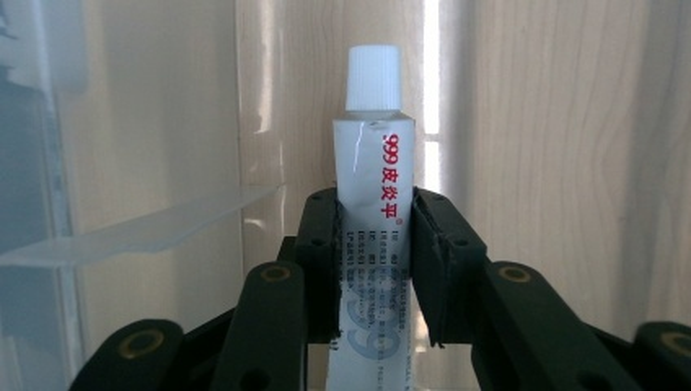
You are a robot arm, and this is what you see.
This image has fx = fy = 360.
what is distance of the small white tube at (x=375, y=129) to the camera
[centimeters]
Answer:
9 cm
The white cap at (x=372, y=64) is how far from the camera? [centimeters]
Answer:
9 cm
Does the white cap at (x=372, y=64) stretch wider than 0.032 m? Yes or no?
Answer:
no
